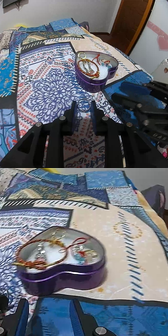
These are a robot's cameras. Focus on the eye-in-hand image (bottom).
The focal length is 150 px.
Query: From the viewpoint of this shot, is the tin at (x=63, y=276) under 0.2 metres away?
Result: Yes.
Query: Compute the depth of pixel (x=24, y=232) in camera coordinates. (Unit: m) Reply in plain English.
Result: It's 0.245 metres away.
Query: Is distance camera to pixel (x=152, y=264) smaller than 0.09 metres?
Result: No.
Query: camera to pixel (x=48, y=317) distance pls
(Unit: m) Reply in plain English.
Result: Maybe 0.128 metres.
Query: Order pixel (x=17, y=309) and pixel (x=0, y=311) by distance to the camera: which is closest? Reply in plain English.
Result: Pixel (x=17, y=309) is the nearer one.
